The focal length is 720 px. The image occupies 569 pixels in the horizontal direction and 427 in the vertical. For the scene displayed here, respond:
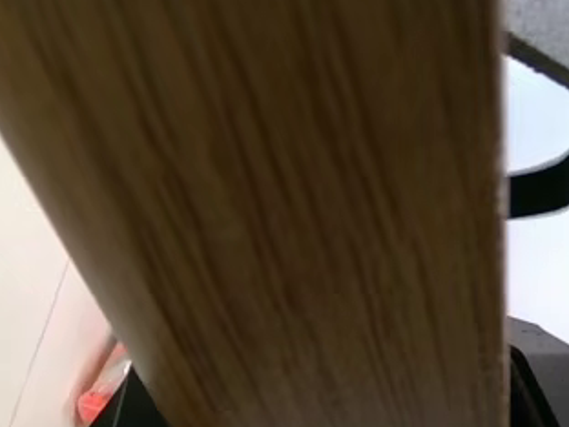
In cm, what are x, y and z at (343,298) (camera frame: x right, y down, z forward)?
(0.4, 0.6, 5.3)

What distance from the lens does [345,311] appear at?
5.4 cm

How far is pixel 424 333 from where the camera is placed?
54 millimetres

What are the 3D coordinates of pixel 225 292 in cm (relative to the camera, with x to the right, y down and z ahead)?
(-0.4, 0.6, 5.3)

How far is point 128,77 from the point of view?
4.5 cm

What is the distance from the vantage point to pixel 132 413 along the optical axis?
6.9 centimetres

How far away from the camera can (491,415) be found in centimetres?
5.7

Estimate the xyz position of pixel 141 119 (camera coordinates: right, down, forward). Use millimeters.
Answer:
(-9, -6, 47)

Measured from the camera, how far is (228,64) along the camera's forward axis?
46 mm

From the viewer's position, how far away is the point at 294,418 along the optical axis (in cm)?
5.7

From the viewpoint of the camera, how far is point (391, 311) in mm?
54

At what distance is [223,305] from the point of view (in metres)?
0.05
